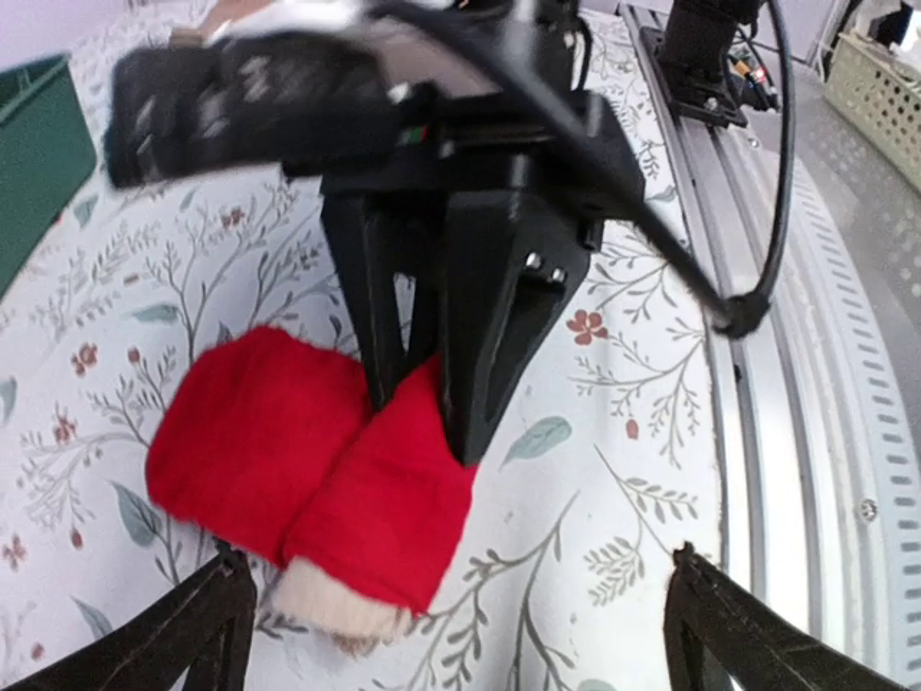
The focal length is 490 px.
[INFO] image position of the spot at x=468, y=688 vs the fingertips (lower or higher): lower
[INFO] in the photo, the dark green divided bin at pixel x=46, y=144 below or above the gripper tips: above
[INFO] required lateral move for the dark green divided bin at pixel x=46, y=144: left
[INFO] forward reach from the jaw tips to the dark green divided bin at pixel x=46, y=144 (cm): 17.2
